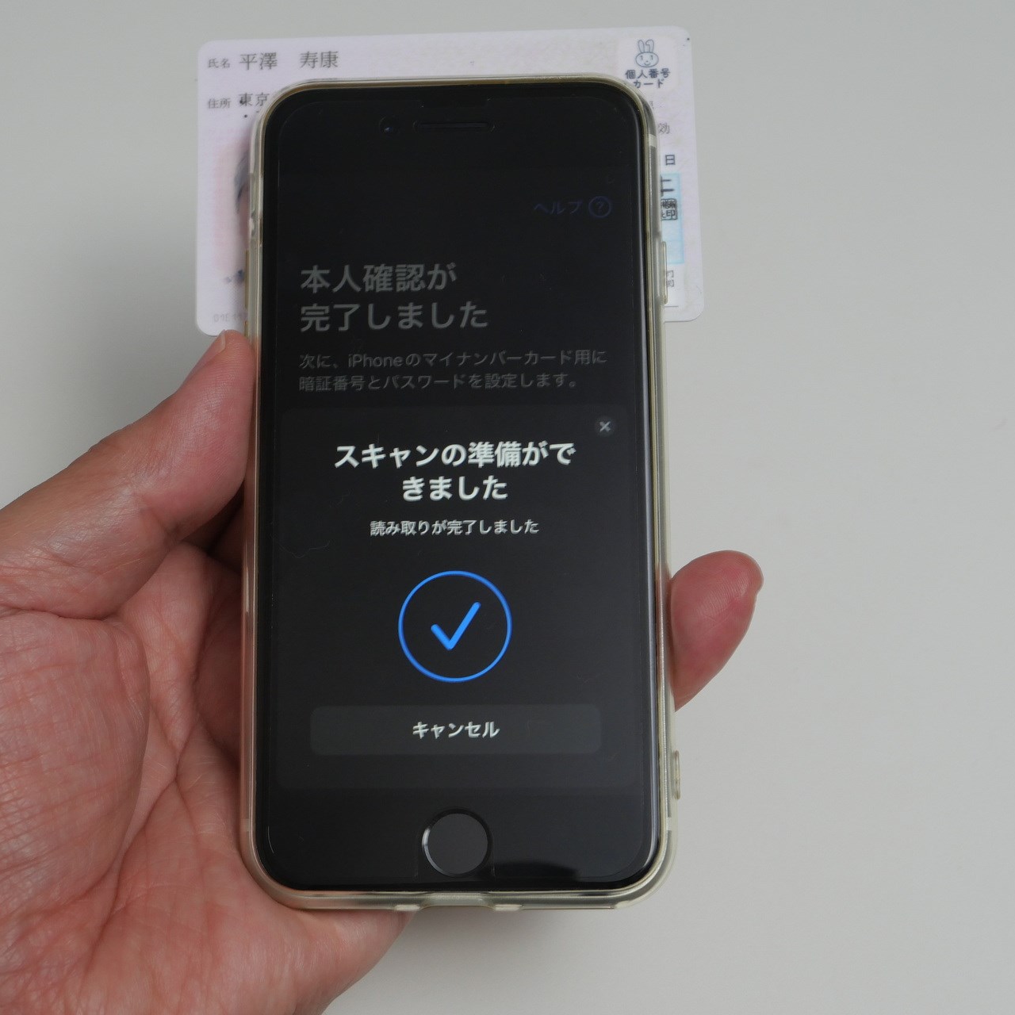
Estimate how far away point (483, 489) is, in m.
0.398
